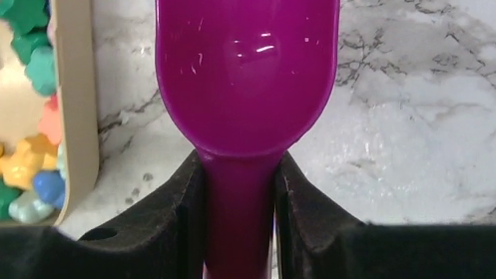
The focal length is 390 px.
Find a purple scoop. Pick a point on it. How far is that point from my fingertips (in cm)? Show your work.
Where the fingertips would meet: at (246, 159), depth: about 14.9 cm
Purple scoop: at (248, 16), depth: about 12.5 cm
Forward = object depth - fingertip depth = 12.5 - 14.9 = -2.4 cm
Right of the fingertips: about 0.2 cm
Down from the fingertips: about -4.9 cm
Straight-line distance = sqrt(forward^2 + right^2 + down^2) = sqrt((-2.4)^2 + 0.2^2 + (-4.9)^2) = 5.5 cm
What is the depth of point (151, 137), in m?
0.222
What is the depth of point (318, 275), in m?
0.048
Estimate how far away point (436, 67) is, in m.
0.214
